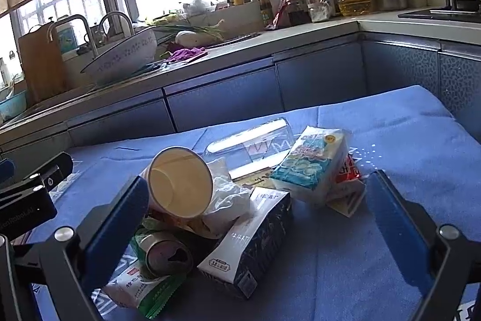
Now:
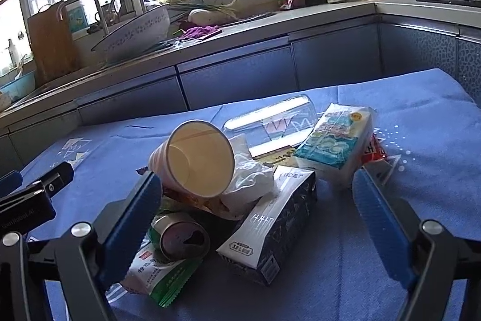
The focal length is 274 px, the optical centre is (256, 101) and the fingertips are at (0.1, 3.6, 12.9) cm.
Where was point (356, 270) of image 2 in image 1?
[331, 285]
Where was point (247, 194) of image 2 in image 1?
[225, 215]
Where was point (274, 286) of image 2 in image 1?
[253, 300]
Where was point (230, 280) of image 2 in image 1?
[213, 295]
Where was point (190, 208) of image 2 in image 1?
[173, 227]
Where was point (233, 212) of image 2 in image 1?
[214, 231]
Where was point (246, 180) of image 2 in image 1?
[224, 202]
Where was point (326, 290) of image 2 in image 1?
[302, 304]
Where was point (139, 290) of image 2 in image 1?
[128, 303]
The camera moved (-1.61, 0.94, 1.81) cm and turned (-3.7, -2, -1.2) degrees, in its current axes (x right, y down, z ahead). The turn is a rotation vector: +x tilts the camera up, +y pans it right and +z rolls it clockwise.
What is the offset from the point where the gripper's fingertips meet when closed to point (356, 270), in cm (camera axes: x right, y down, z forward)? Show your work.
Match in image 1: (331, 285)
Lens distortion: too large to triangulate
Depth by eye ~ 20.3 cm
Right of the camera ~ 9.2 cm
Down from the camera ~ 15.4 cm
Offset = (right, down, depth) - fingertips = (9.2, 15.4, 20.3) - (0.1, 3.6, 12.9) = (9.1, 11.8, 7.4) cm
Between the fingers? no
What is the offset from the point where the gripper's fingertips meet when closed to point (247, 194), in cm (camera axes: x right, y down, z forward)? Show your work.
Match in image 1: (225, 215)
Lens distortion: too large to triangulate
Depth by eye ~ 25.8 cm
Right of the camera ~ -0.9 cm
Down from the camera ~ 9.1 cm
Offset = (right, down, depth) - fingertips = (-0.9, 9.1, 25.8) - (0.1, 3.6, 12.9) = (-1.0, 5.5, 12.9) cm
Between the fingers? no
